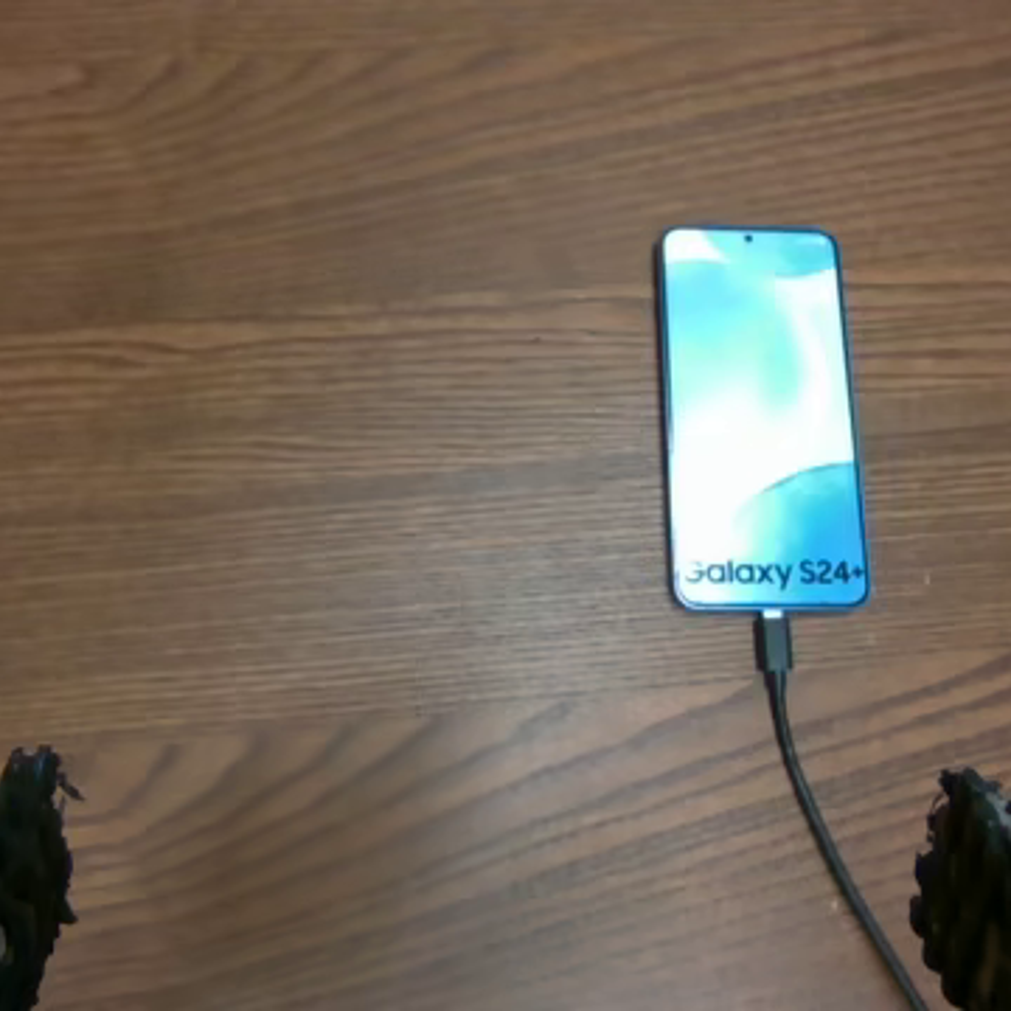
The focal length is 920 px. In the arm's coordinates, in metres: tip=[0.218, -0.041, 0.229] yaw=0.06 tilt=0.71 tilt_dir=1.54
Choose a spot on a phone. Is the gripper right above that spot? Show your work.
Phone: pixel (759, 380)
Spot straight below the gripper: (450, 768)
Error right in the image ≈ 0.118 m
Error up in the image ≈ 0.148 m
Image right, in the arm's axes = (cos(yaw), sin(yaw)) = (cos(0.06), sin(0.06)) = (0.998, 0.060)
Image up, in the arm's axes = (-sin(yaw), cos(yaw)) = (-0.060, 0.998)
Move = error right * image right + error up * image up = 0.118 * (0.998, 0.060) + 0.148 * (-0.060, 0.998) = (0.109, 0.155) m
Target = tip + move = (0.218, -0.041) + (0.109, 0.155) = (0.327, 0.114) m
Length of the move = sqrt(0.109^2 + 0.155^2) = 0.189 m
Lined up (within 0.02 m)? 0.189 >= 0.02, so no
